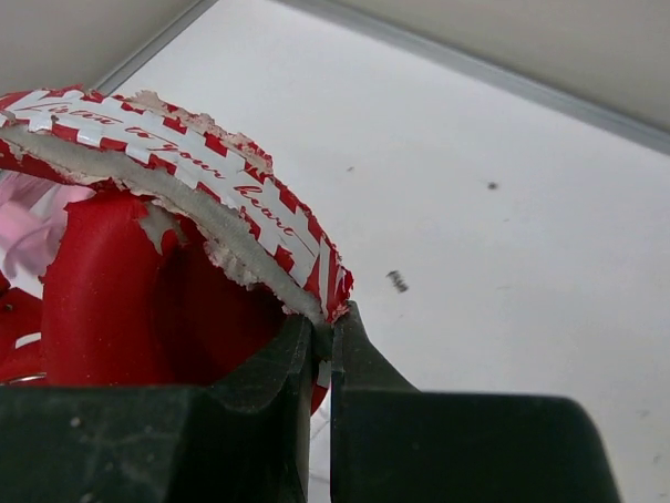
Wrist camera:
camera distance difference the surface at column 488, row 299 vs the surface at column 129, row 326: 35.1 cm
lens-to-headband at column 191, row 185 distance: 10.5 cm
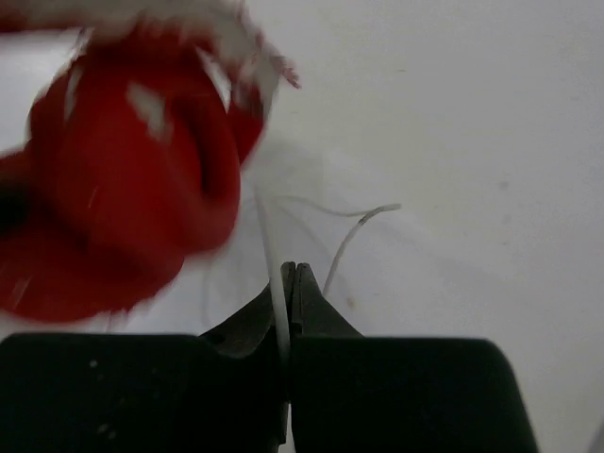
lens-to-surface at column 391, row 189 distance: 37.7 cm
